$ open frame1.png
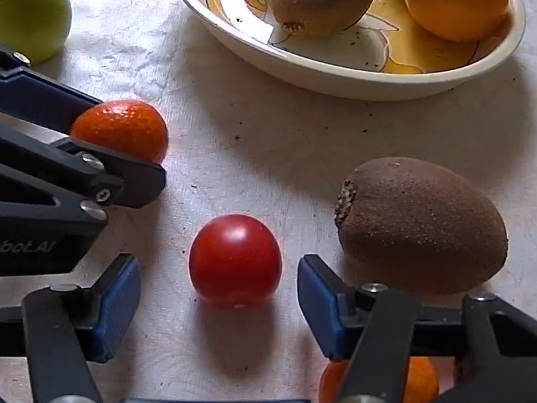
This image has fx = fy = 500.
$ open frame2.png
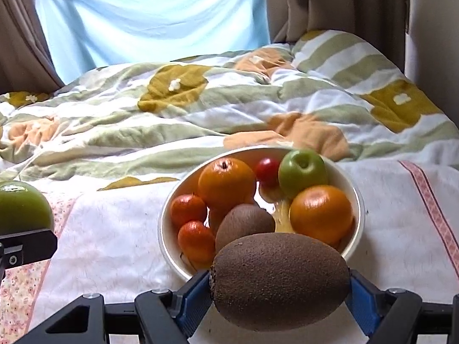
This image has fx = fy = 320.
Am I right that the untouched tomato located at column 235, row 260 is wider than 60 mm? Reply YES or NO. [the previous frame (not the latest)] NO
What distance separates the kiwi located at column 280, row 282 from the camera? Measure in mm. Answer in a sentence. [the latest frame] The scene depth at the kiwi located at column 280, row 282 is 117 mm.
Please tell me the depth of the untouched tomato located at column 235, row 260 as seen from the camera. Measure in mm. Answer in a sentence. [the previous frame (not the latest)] The scene depth at the untouched tomato located at column 235, row 260 is 136 mm.
